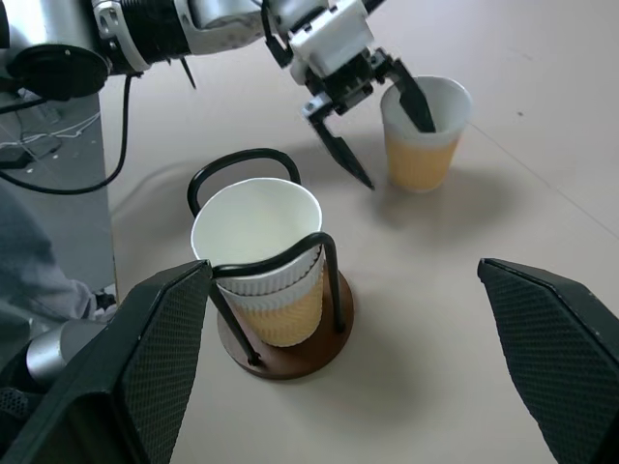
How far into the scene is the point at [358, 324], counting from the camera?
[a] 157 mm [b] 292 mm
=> b
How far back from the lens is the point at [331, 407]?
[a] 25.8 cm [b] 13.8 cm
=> a
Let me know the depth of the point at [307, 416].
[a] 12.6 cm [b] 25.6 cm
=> b
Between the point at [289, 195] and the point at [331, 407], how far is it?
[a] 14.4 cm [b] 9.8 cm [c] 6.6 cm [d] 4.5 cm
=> a
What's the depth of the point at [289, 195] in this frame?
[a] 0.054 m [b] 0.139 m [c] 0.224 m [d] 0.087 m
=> c
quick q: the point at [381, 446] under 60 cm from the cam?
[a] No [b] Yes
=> b
